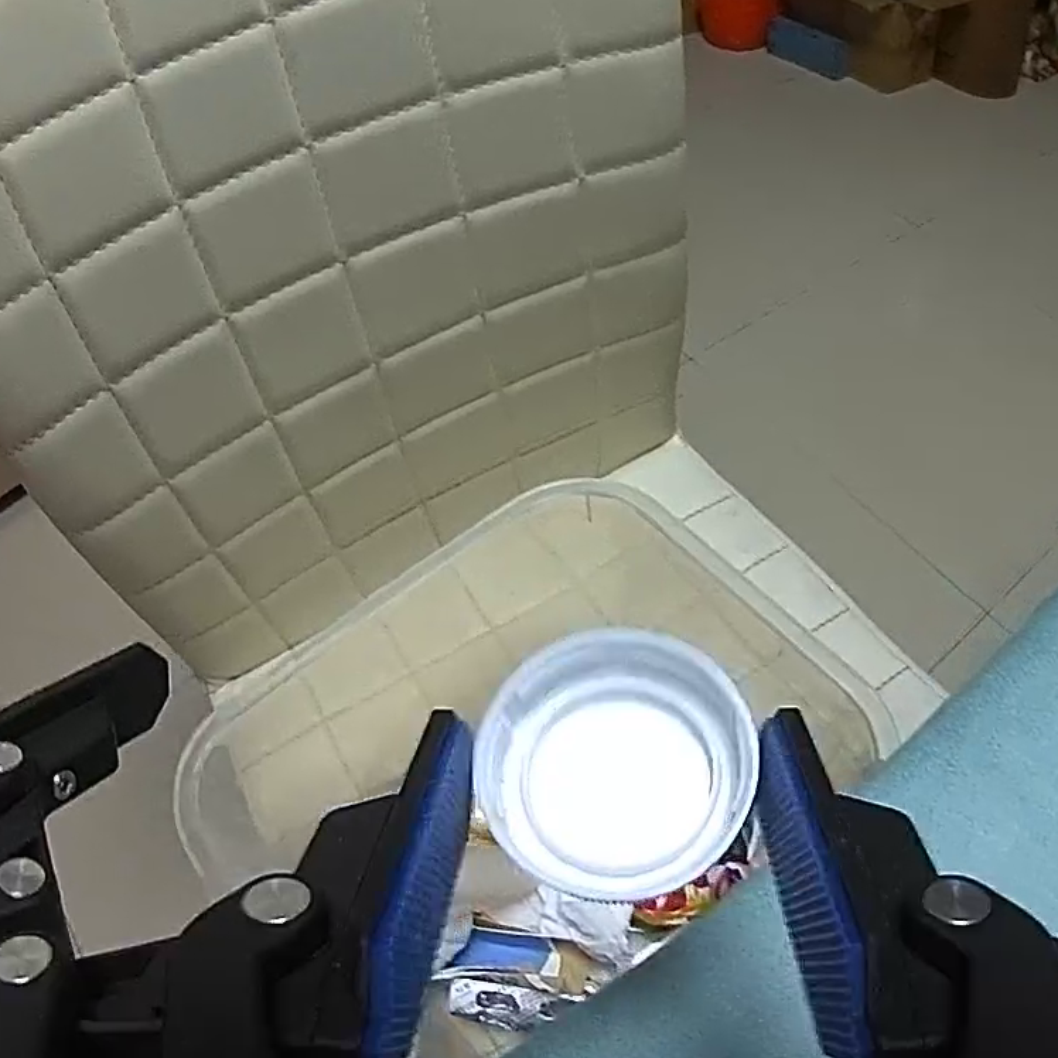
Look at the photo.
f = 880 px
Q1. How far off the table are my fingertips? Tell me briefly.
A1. The drop is 2.6 inches.

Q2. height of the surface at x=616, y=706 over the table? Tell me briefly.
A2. It's 2.9 inches up.

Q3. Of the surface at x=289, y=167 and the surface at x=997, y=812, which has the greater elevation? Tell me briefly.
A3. The surface at x=289, y=167 is higher.

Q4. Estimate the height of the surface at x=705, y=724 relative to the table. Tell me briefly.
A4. It's 2.9 inches up.

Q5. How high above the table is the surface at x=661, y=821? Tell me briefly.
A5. Its height is 2.8 inches.

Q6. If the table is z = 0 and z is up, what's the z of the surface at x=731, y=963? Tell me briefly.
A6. It's 0.0 inches up.

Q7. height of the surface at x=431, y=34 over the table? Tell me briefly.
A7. It's 2.3 inches up.

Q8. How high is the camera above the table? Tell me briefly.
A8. It's 7.5 inches up.

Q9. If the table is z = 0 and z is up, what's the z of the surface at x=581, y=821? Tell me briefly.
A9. It's 2.8 inches up.

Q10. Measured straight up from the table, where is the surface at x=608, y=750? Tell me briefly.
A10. Its height is 2.8 inches.

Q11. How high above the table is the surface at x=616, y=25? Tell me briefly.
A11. It's 1.6 inches up.

